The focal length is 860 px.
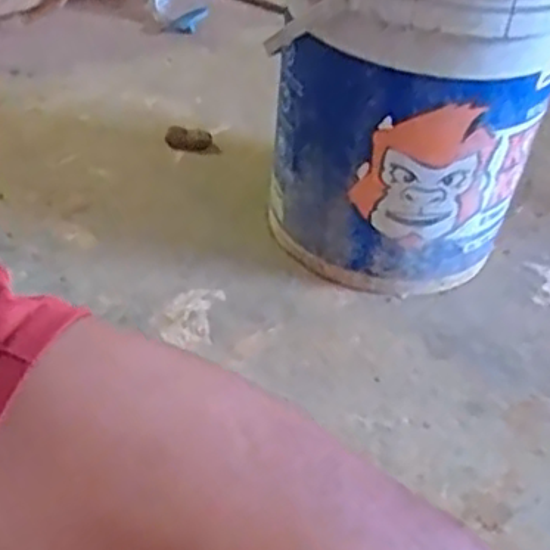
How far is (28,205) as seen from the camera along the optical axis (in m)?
0.999

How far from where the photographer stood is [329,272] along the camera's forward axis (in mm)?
943

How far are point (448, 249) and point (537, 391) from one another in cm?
17.1

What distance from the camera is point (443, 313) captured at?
0.935 m

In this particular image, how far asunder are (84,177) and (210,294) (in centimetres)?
26.5

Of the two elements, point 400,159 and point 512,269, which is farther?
point 512,269

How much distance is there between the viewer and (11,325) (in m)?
0.420

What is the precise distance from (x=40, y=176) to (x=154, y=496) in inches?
28.27

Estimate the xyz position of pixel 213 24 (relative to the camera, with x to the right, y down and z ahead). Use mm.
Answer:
(-109, -440, 1516)

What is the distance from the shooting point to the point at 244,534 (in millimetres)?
387

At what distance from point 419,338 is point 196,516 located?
1.798 feet

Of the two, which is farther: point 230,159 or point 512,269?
point 230,159

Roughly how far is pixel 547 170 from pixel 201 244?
0.485 metres

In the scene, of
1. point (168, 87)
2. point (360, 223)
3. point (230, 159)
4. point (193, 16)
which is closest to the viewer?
point (360, 223)

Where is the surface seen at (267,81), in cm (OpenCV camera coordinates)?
(-1.3, -32.4, 144.7)

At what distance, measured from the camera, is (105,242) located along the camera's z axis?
96.5 centimetres

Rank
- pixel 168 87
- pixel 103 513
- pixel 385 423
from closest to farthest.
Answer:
pixel 103 513 < pixel 385 423 < pixel 168 87

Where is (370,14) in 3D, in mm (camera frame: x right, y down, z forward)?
(82, -224, 743)

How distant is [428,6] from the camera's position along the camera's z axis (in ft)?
2.370

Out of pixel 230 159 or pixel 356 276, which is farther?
pixel 230 159

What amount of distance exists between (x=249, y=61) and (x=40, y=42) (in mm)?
349

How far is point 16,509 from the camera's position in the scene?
15.38 inches

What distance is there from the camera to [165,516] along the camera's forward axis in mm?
388
